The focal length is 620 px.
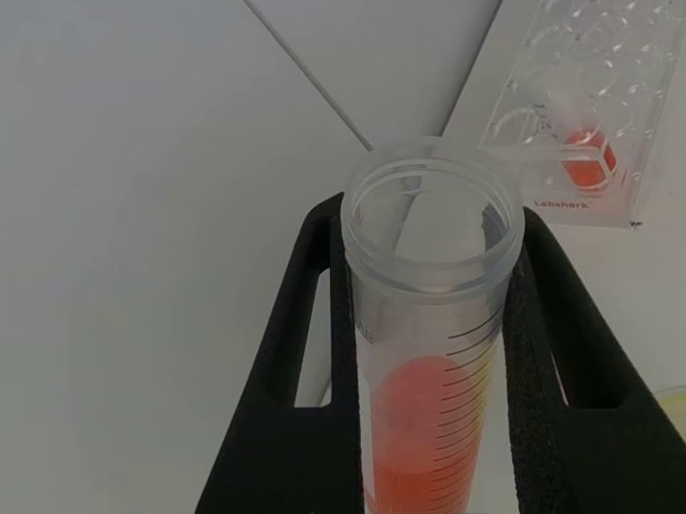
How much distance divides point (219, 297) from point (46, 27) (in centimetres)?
17.8

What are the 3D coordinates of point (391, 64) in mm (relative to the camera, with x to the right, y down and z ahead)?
(39, -152, 483)

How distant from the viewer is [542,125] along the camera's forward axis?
0.362 meters

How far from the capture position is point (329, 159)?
17.67 inches

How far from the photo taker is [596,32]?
1.295 ft

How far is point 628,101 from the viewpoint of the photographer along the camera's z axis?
0.395m

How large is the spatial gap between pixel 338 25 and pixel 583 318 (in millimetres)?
389

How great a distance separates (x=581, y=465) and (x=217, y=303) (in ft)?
1.116

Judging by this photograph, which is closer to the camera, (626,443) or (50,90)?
(626,443)

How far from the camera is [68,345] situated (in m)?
0.327

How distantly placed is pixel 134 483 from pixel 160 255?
132 mm

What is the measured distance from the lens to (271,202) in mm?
414

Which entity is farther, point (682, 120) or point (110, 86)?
point (682, 120)

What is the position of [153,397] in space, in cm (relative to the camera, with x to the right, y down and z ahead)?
(-11.0, 8.2, 36.7)

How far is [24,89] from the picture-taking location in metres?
0.297

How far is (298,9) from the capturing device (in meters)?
0.408

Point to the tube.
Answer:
[426, 349]

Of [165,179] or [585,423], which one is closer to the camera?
[585,423]
